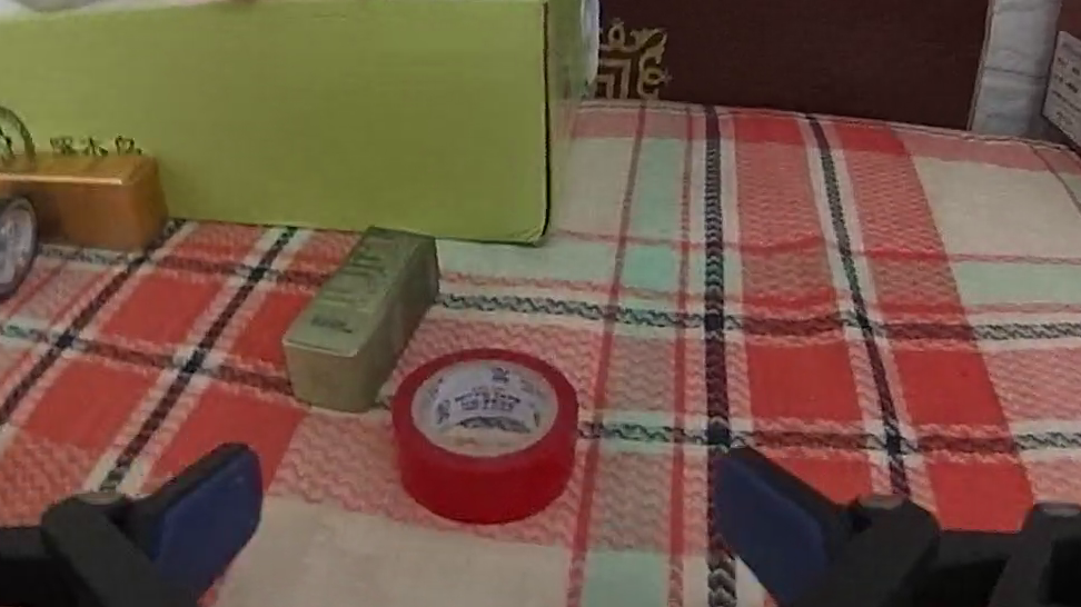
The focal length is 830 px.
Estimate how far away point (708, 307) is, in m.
0.259
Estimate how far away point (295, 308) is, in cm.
26.1
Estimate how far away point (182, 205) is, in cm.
30.7
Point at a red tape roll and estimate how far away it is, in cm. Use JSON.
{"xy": [484, 424], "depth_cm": 19.7}
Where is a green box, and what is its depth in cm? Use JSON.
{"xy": [348, 112], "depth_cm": 27.1}
